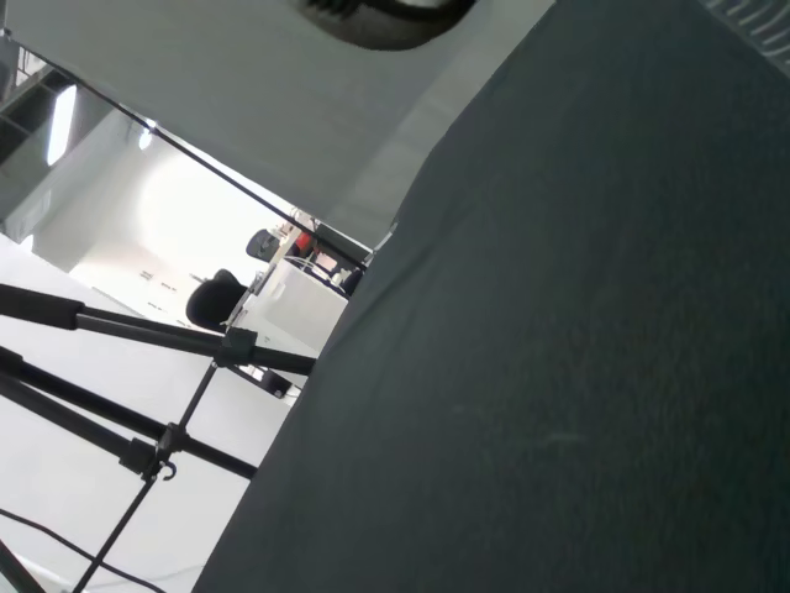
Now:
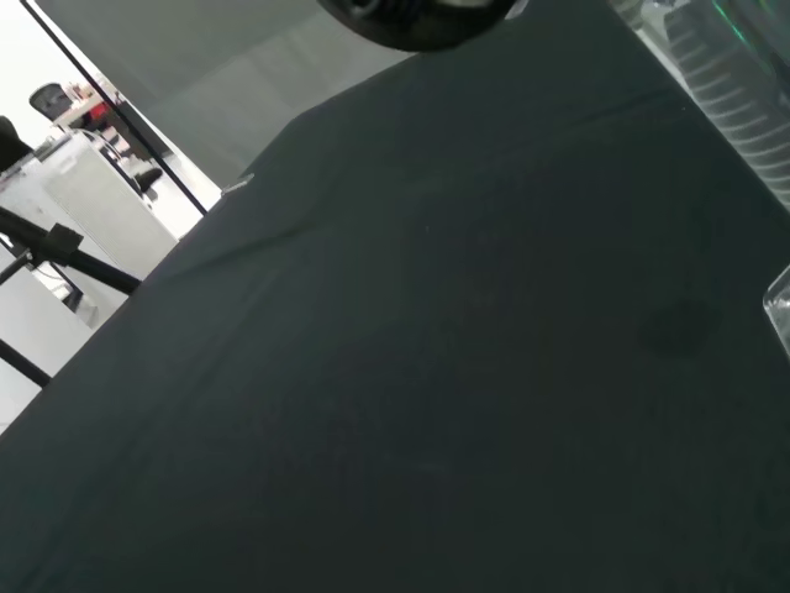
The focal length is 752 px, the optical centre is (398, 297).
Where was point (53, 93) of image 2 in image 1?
[263, 238]
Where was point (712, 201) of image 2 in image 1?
out of view
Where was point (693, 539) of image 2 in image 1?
out of view
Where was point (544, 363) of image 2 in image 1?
[676, 258]
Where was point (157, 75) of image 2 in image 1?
[307, 175]
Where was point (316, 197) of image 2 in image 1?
[443, 213]
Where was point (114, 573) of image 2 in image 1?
out of view
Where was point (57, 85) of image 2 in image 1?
[264, 231]
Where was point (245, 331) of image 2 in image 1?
[387, 365]
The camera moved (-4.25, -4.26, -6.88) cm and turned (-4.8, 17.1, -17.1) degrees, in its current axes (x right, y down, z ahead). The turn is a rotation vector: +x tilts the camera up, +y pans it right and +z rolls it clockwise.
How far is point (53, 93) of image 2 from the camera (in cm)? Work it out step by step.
Same point in image 1: (263, 238)
Lens distortion: small
Corrected for the turn = (263, 238) rotated by (4.8, -17.1, 17.1) degrees = (48, 87)
Shift in y = 87 - 93 = -6 px, too small to triangulate
Depth by eye ≈ 600.1 cm
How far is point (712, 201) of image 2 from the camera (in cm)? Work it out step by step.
Same point in image 1: out of view, so can't triangulate
Depth by eye ≈ 32.1 cm
